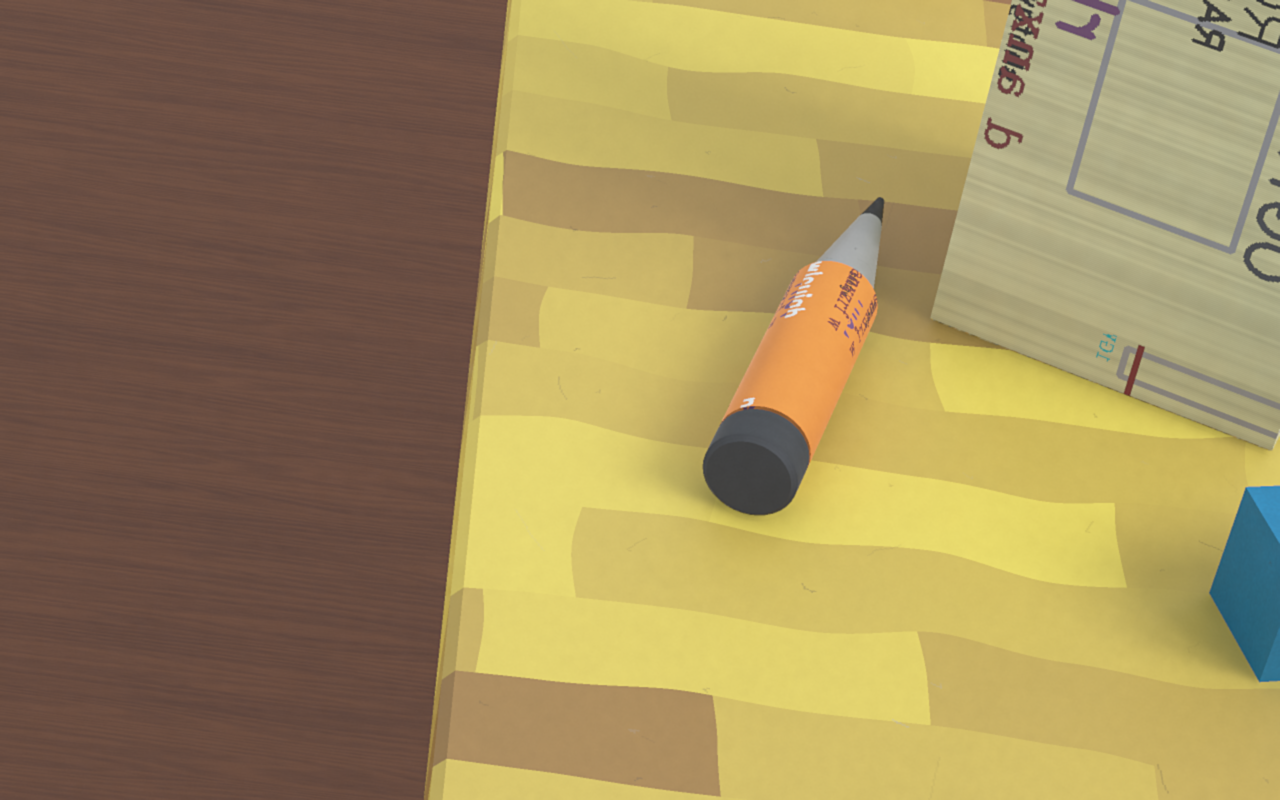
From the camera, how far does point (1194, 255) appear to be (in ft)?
1.91

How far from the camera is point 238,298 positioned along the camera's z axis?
6.834ft

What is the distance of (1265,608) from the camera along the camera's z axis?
540mm

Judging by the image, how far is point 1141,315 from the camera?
594 mm

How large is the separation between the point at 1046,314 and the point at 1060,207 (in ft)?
0.08

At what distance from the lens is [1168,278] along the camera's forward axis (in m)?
0.59

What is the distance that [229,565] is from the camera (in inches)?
73.59

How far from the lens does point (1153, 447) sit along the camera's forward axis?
0.59 metres

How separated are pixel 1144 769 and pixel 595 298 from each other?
0.15 metres

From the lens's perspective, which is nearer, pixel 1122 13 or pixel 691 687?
pixel 691 687

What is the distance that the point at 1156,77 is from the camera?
56.7 centimetres

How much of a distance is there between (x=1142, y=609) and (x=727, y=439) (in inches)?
3.14

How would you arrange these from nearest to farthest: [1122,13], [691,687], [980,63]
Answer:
[691,687], [1122,13], [980,63]

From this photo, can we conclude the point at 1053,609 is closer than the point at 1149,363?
Yes

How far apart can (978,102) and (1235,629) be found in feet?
0.57

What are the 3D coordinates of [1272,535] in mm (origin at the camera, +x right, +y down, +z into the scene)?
(109, 23, 537)

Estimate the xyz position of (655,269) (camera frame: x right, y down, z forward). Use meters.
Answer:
(0.003, -0.026, 0.615)
